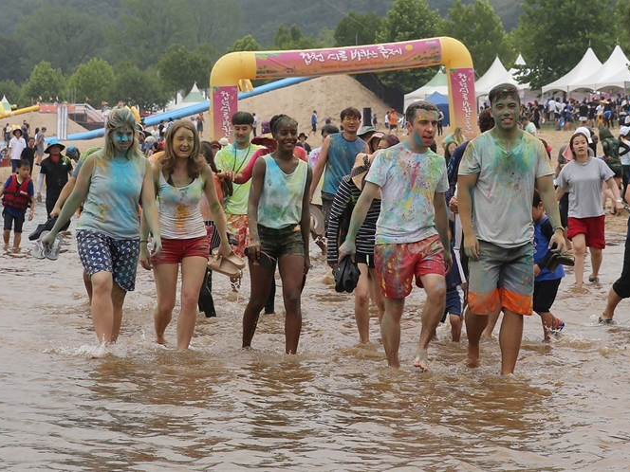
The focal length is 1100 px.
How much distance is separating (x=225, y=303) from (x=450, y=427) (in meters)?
5.48

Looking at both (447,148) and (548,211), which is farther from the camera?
(447,148)

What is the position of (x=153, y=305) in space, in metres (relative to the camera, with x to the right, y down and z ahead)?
(-1.60, 0.69, 10.93)

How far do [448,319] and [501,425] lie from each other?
4.02 meters

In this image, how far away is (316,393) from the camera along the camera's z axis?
6656 millimetres

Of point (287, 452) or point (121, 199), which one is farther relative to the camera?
point (121, 199)

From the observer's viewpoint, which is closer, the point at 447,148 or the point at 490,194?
the point at 490,194

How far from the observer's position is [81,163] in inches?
326

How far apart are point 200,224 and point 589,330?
3.63 m

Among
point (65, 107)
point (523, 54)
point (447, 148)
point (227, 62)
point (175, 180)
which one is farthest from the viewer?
point (523, 54)

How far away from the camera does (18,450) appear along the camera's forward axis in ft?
17.1

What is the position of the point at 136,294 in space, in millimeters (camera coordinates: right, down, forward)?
(-1927, 629, 11903)

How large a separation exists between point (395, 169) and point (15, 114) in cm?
6426

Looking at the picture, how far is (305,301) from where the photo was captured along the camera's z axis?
37.3ft

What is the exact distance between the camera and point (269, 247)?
762 centimetres

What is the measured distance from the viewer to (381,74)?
224 ft

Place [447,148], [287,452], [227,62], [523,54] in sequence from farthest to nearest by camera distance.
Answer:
[523,54] → [227,62] → [447,148] → [287,452]

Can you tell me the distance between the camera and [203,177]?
772 cm

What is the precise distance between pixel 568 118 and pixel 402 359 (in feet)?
130

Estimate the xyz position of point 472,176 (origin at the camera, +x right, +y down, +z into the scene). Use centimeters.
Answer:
(96, -36, 678)

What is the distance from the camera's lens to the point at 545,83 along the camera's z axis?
66711 millimetres

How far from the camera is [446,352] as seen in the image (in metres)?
8.30

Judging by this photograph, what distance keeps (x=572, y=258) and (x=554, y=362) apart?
0.86m
